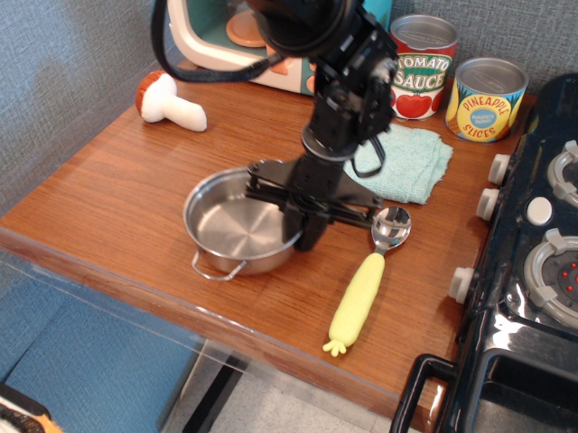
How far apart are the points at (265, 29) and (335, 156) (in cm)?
12.3
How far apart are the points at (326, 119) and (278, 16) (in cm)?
11.9
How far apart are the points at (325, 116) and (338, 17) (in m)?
0.11
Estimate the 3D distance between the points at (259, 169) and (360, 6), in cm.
15.8
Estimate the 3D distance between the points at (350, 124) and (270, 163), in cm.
8.4
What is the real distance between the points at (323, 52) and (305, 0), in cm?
4.6
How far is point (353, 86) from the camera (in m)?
0.31
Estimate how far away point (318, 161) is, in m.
0.37
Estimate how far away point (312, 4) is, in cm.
23.4
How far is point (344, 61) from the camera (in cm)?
28.8
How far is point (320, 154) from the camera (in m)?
0.36
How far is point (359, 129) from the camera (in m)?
0.34
